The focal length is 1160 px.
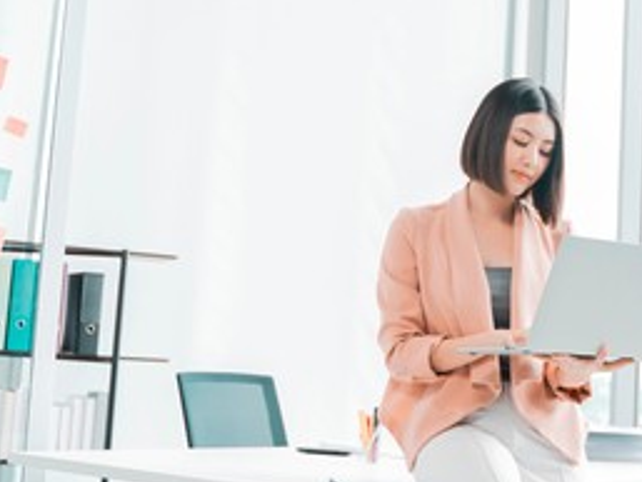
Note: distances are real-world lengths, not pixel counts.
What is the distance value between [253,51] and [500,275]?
2720mm

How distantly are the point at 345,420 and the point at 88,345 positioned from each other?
133cm

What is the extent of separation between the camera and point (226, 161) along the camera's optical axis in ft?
15.0

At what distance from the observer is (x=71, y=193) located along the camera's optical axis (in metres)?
4.19

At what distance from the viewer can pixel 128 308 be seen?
14.1 feet

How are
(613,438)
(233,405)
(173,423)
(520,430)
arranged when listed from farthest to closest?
(173,423), (233,405), (613,438), (520,430)

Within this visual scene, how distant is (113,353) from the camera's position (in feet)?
13.1

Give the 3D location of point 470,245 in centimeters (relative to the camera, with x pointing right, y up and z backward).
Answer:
(28, -1, -212)

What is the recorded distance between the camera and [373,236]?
4.99 meters

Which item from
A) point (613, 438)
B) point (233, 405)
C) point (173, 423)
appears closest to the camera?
point (613, 438)

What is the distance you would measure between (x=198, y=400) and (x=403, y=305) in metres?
1.19

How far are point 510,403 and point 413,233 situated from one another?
0.38 metres

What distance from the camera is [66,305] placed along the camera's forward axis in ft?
12.8

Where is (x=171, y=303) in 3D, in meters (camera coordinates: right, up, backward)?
(-0.55, -0.23, -4.38)

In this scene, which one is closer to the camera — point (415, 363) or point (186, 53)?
point (415, 363)

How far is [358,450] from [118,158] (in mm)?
1844

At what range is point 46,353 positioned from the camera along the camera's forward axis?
375cm

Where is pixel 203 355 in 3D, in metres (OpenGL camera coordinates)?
(-0.44, -0.43, -4.43)

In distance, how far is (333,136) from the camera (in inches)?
193

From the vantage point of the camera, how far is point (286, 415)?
4.66 m

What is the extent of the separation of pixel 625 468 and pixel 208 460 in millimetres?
917

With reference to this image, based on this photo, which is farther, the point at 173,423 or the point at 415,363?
the point at 173,423

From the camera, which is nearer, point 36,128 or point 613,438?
point 613,438
